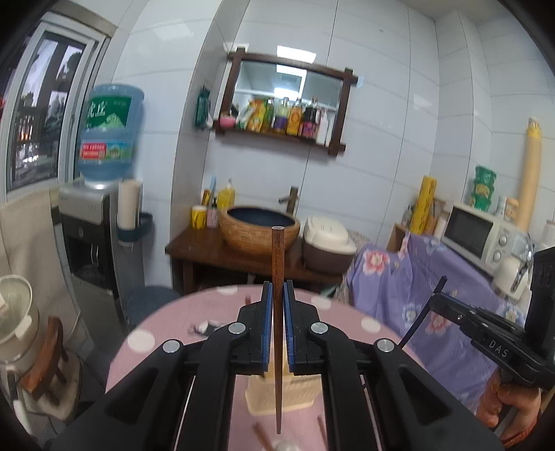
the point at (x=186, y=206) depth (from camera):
1.02 m
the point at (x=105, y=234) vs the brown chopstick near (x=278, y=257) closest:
The brown chopstick near (x=278, y=257)
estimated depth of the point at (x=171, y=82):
0.66 m
